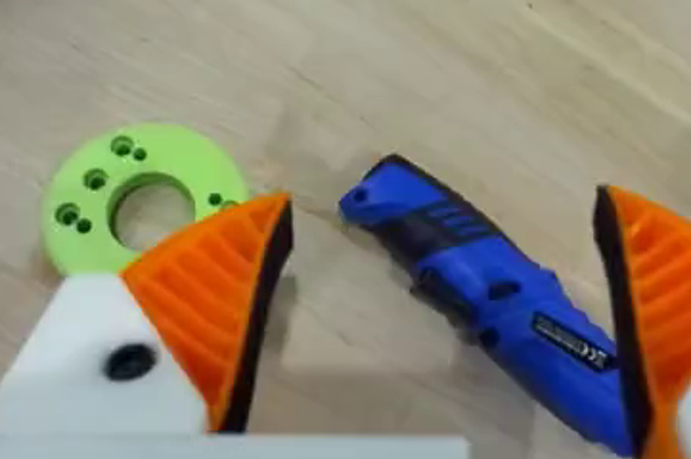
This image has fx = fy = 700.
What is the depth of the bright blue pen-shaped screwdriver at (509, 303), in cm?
35.4
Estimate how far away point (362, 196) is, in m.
0.348
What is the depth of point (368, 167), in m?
0.381
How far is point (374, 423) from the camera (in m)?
0.343
